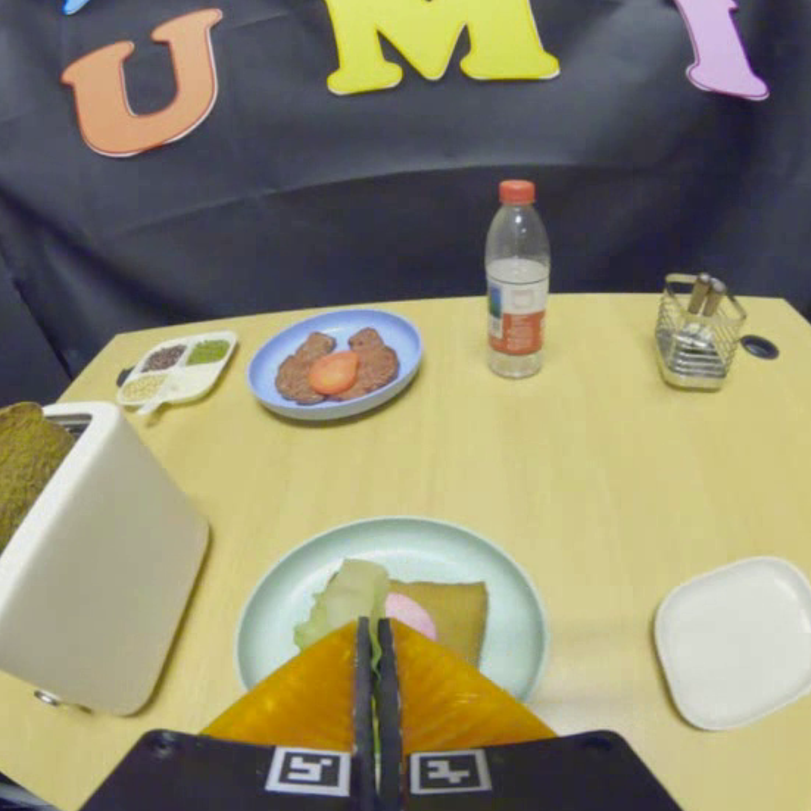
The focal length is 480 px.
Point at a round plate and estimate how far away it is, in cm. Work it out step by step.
Pixel: (337, 323)
Edge pixels: (252, 389), (422, 340)
Apparent span = sqrt((422 - 252)**2 + (389 - 340)**2) = 177 px
Actual span ~ 21.3 cm
Distance = focal length * actual span / apparent span = 480 * 21.3 / 177 = 57.8 cm
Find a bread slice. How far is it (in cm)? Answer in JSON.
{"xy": [11, 451], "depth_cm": 22.7}
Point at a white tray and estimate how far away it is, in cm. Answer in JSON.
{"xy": [744, 632], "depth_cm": 22.6}
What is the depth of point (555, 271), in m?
0.739
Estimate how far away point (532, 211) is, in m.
0.381
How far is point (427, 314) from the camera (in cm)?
65.7
